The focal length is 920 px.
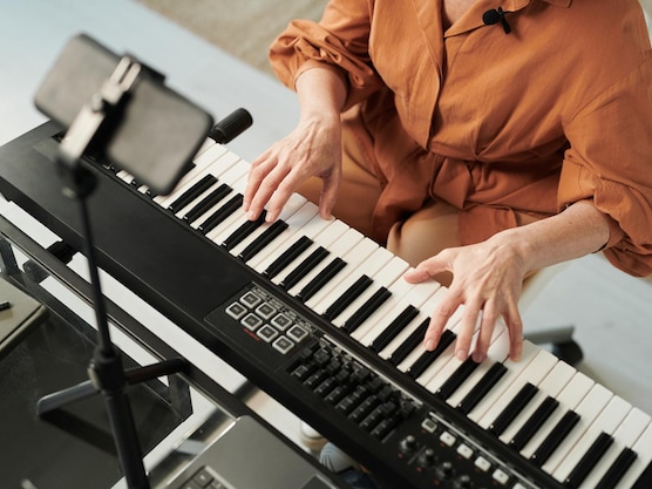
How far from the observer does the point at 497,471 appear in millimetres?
1267

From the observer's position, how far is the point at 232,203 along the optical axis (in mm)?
1576

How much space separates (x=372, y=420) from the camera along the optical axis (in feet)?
4.27

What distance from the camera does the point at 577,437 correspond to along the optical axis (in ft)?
4.34

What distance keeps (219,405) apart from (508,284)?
1.60ft

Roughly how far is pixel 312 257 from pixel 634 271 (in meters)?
0.63

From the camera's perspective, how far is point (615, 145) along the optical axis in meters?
1.51

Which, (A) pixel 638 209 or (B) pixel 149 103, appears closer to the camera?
(B) pixel 149 103

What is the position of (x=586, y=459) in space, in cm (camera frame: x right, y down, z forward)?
(37, 30, 130)

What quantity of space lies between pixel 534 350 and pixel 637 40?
53 cm

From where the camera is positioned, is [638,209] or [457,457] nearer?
[457,457]

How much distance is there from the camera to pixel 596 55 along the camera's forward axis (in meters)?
1.49

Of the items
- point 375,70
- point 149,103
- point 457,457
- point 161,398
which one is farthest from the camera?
point 375,70

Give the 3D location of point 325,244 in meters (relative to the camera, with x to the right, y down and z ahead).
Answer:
(0.00, 0.00, 1.54)

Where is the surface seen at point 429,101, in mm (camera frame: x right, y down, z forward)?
(187, -258, 1658)

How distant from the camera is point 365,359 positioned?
138cm

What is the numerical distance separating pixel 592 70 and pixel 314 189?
0.61m

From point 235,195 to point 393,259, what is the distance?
299mm

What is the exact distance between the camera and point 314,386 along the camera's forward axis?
1.34m

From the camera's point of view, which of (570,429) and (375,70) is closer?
(570,429)

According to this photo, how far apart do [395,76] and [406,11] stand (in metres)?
0.12

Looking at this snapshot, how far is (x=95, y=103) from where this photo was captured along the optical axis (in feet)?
3.02

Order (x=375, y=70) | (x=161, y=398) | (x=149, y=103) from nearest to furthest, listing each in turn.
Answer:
(x=149, y=103)
(x=161, y=398)
(x=375, y=70)
